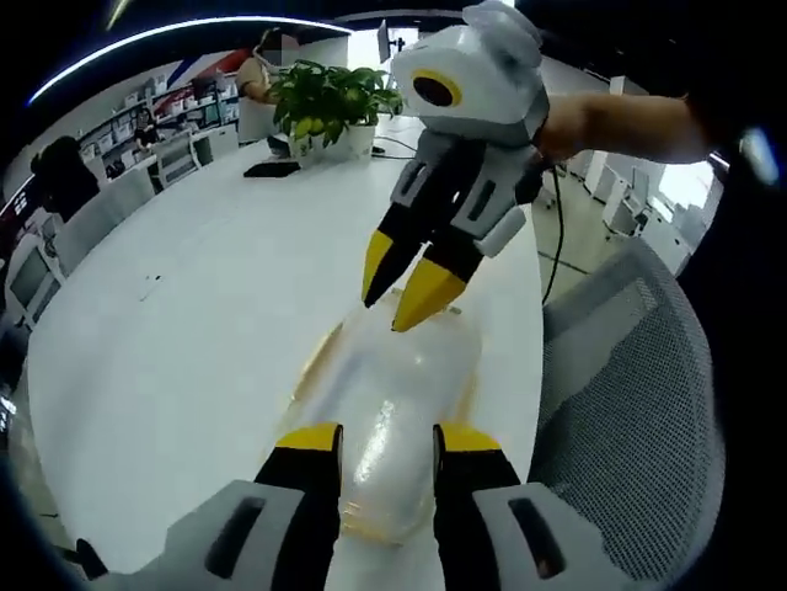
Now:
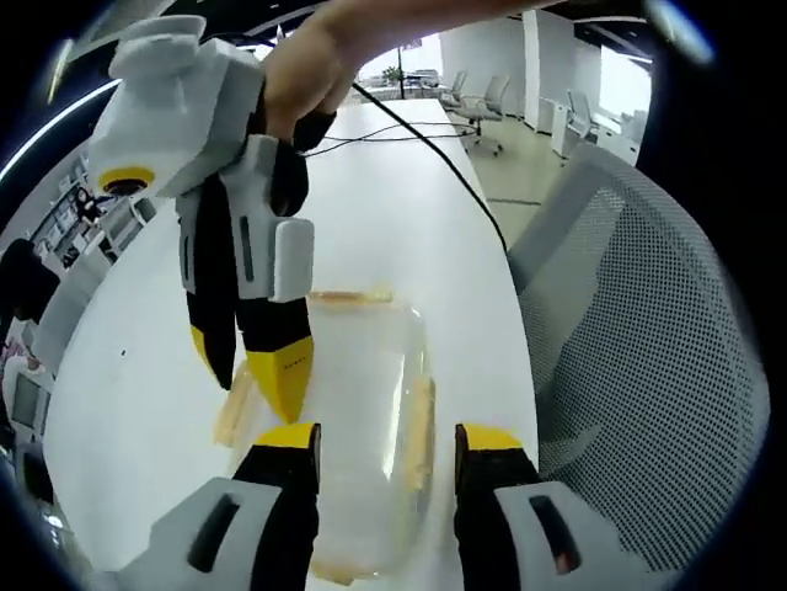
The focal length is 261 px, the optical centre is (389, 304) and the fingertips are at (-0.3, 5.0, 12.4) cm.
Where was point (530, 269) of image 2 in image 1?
[561, 326]
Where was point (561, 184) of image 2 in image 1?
[608, 263]
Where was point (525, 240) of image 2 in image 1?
[563, 301]
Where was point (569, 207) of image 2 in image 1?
[608, 285]
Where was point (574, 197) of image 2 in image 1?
[615, 278]
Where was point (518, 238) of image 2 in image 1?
[558, 297]
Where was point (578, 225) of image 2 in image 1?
[611, 303]
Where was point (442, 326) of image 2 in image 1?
[492, 355]
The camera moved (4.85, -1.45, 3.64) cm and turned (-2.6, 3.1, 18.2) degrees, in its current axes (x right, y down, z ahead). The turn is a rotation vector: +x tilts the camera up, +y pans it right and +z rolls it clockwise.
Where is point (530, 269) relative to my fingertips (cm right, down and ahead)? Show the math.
Same point in image 1: (561, 326)
Lens distortion: too large to triangulate
Depth by eye ≈ 27.3 cm
Right of the camera ≈ 16.6 cm
Down from the camera ≈ -4.2 cm
Offset = (right, down, depth) - fingertips = (16.6, -4.2, 27.3) - (-0.3, 5.0, 12.4) = (16.9, -9.2, 14.9) cm
Between the fingers? no
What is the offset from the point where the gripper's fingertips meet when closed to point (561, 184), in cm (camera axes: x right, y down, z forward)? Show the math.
Same point in image 1: (608, 263)
Lens distortion: too large to triangulate
Depth by eye ≈ 19.9 cm
Right of the camera ≈ 17.3 cm
Down from the camera ≈ -12.1 cm
Offset = (right, down, depth) - fingertips = (17.3, -12.1, 19.9) - (-0.3, 5.0, 12.4) = (17.6, -17.1, 7.5) cm
Between the fingers? no
